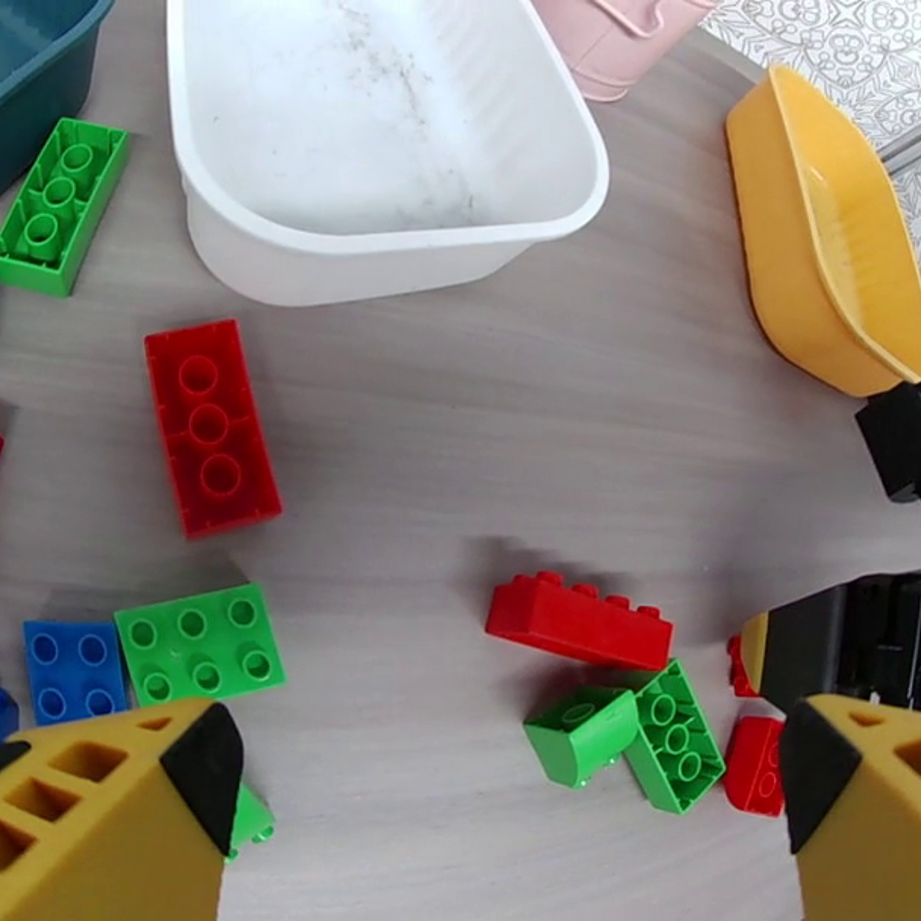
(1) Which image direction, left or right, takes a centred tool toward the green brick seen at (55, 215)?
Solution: left
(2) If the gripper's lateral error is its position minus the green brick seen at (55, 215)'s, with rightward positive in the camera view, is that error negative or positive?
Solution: positive
